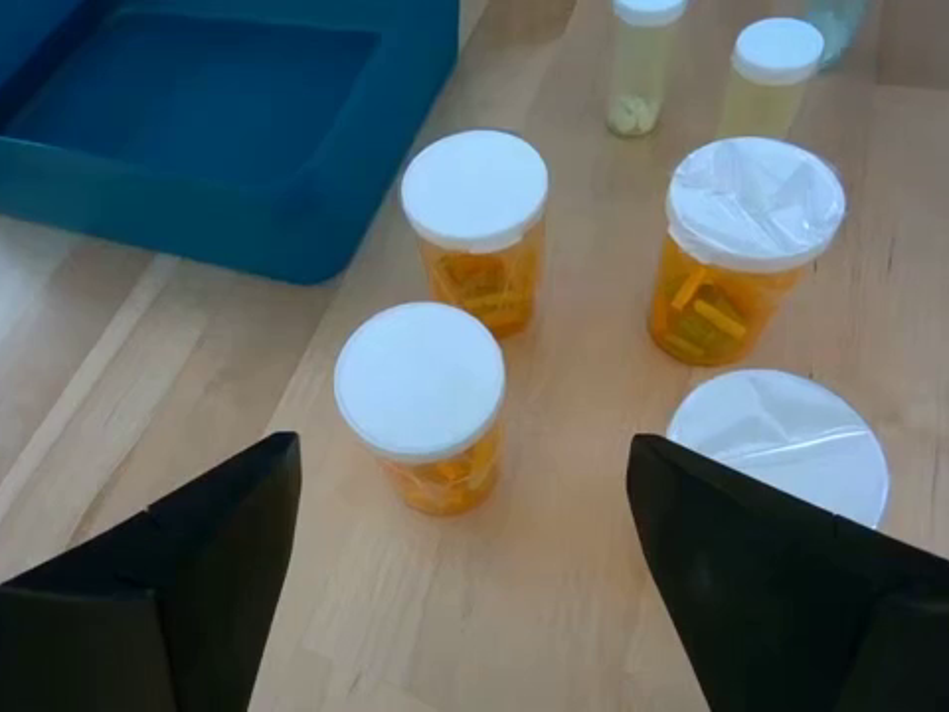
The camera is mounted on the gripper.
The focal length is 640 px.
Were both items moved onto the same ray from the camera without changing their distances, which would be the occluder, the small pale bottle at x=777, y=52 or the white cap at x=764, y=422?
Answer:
the white cap
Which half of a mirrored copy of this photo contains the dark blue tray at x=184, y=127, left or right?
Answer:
right
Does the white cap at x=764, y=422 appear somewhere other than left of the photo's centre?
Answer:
yes
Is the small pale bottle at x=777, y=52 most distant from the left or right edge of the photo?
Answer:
left
